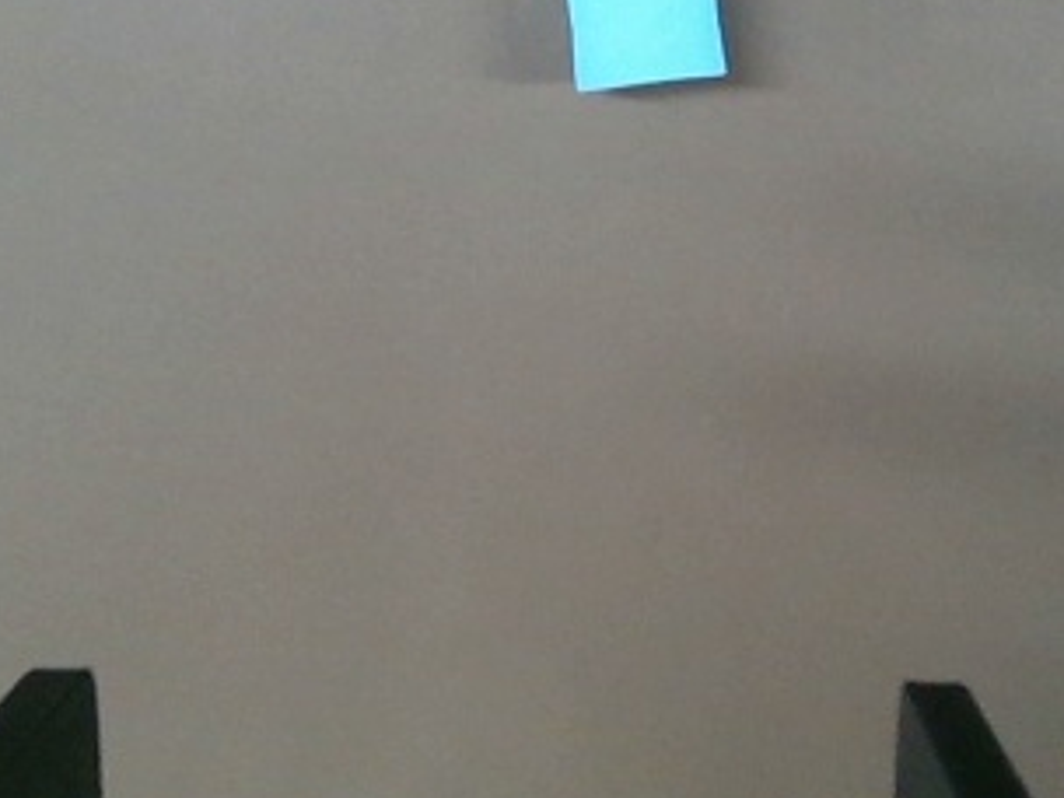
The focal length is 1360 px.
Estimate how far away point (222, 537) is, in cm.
65.9
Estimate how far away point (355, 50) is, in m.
0.612
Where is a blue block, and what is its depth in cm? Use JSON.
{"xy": [642, 8], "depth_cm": 54.6}
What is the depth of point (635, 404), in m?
0.634
